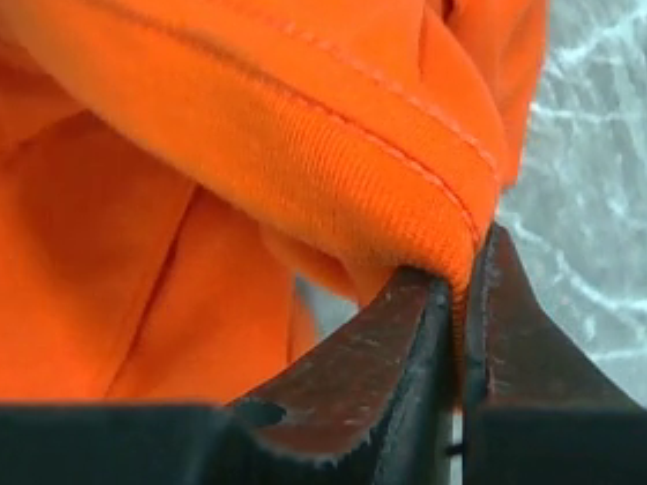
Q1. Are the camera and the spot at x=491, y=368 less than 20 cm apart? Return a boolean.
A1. True

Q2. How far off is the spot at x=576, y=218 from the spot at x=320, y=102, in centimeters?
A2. Approximately 24.5 cm.

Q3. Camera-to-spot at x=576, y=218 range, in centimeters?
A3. 35.7 cm or so.

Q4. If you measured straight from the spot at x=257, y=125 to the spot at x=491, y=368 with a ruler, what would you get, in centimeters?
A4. Just about 6.4 cm.

